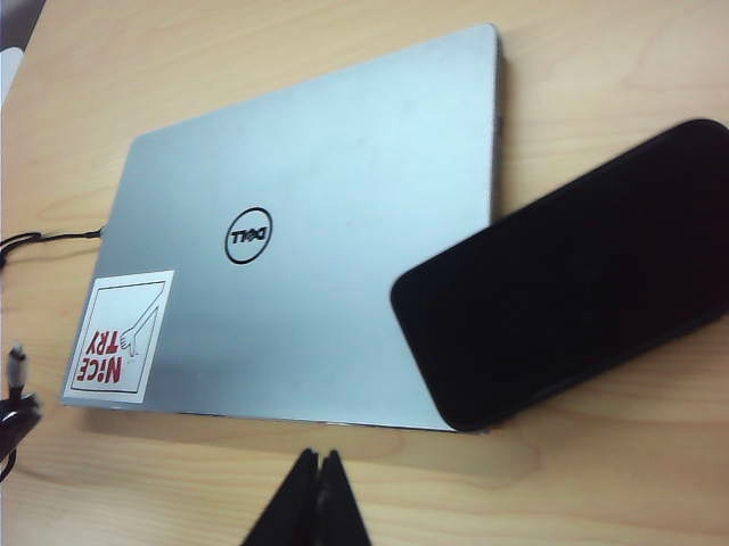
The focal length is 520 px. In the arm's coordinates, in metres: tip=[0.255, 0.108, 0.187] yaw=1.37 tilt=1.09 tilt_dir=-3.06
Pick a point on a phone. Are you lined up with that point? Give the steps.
Phone: pixel (575, 274)
Spot straight below the gripper: (531, 510)
Gap right in the image ≈ 0.037 m
Gap up in the image ≈ 0.091 m
Image right, in the arm's axes = (cos(yaw), sin(yaw)) = (cos(1.37), sin(1.37)) = (0.199, 0.980)
Image up, in the arm's axes = (-sin(yaw), cos(yaw)) = (-0.980, 0.199)
Move = gap right × image right + gap up × image up = 0.037 × (0.199, 0.980) + 0.091 × (-0.980, 0.199) = (-0.082, 0.054) m
New position = tip + move = (0.255, 0.108) + (-0.082, 0.054) = (0.173, 0.162) m
Length of the move = √((-0.082)² + 0.054²) = 0.098 m
Lined up (within 0.02 m)? 0.098 ≥ 0.02, so no
